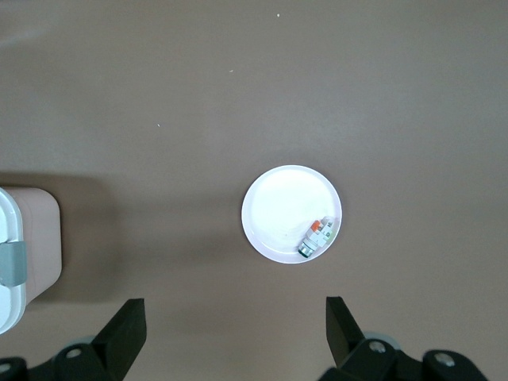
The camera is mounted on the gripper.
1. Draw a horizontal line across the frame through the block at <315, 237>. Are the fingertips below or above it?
Below
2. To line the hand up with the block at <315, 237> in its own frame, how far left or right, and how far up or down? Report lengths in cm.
12.2 cm to the right / 6.7 cm down
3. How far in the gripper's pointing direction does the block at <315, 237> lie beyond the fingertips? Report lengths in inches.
15.0 in
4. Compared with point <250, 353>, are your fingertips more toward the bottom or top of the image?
Top
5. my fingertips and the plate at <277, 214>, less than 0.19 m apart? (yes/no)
No
